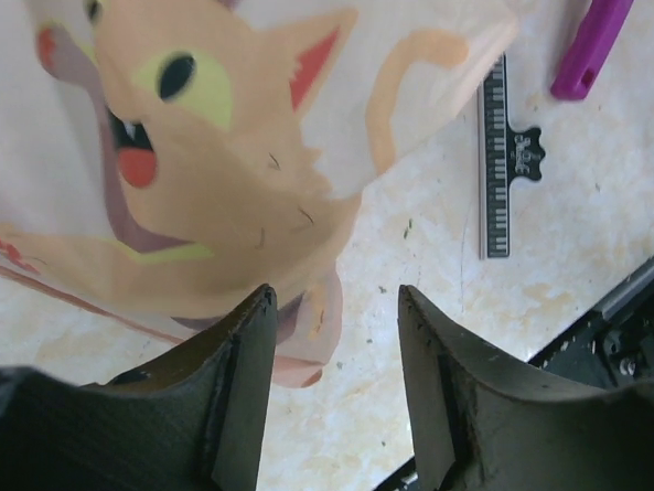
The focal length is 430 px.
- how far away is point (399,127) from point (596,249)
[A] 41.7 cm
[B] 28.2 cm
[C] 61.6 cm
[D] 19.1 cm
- [B] 28.2 cm
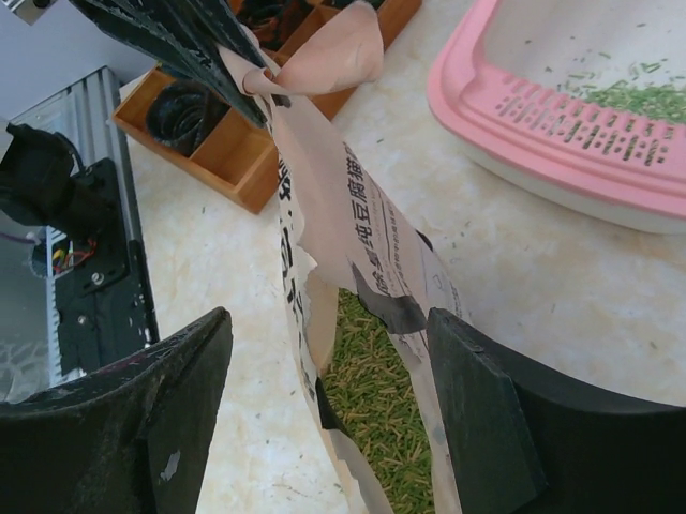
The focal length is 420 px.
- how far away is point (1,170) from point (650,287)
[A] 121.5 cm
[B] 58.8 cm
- [B] 58.8 cm
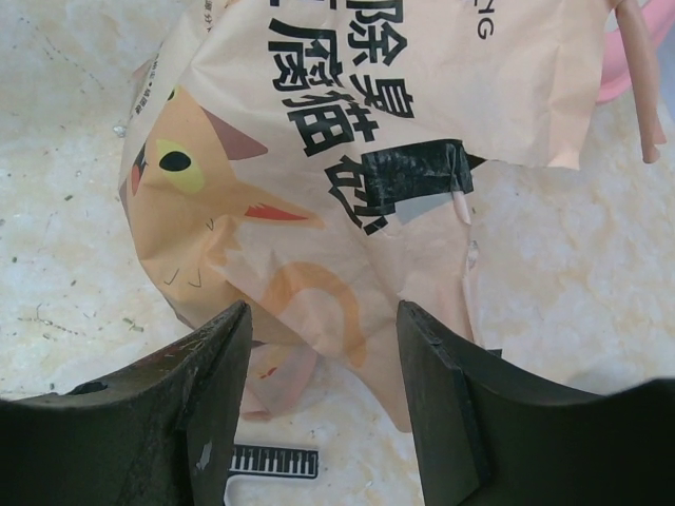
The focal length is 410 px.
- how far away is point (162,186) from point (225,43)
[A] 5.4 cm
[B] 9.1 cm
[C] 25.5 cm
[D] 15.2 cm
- [A] 5.4 cm
